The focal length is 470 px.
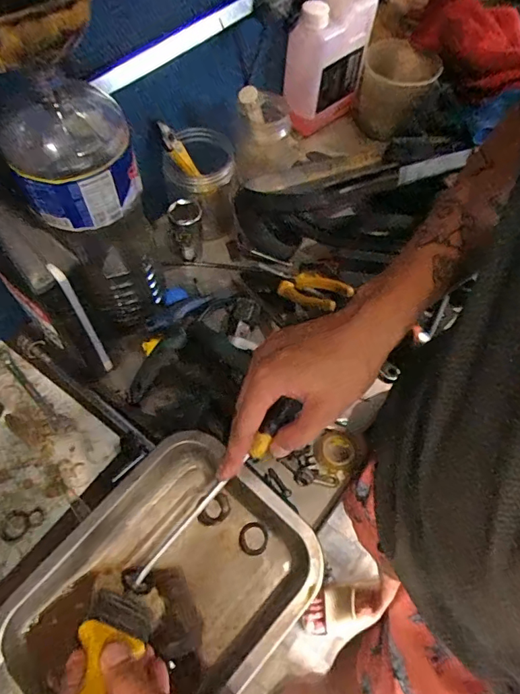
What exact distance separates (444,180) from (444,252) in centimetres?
32.5

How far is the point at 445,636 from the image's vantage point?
0.40 m

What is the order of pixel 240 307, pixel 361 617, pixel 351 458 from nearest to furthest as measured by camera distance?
pixel 351 458
pixel 240 307
pixel 361 617

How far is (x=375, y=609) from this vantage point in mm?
1146

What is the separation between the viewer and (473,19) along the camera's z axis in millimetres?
667

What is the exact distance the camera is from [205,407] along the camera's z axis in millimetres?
521

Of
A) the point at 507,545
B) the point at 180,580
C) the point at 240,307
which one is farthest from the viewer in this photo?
the point at 240,307

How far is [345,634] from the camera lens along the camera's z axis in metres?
1.13

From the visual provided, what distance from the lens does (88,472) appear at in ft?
1.60

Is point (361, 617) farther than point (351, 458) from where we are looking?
Yes

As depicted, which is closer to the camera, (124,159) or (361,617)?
(124,159)

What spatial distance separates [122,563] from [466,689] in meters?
0.34

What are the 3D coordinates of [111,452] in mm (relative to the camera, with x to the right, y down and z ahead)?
(-160, 113, 499)

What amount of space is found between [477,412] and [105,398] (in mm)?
392

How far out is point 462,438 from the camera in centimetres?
30.3

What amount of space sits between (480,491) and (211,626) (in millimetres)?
273

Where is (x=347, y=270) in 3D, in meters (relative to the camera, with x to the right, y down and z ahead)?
(0.118, -0.103, 0.632)

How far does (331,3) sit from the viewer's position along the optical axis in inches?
25.13

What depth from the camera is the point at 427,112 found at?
712 millimetres

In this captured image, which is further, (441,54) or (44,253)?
(441,54)

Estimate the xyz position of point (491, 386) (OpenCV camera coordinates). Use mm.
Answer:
(134, 23, 274)

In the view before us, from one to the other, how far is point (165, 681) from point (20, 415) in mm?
311

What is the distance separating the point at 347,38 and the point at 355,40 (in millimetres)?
22
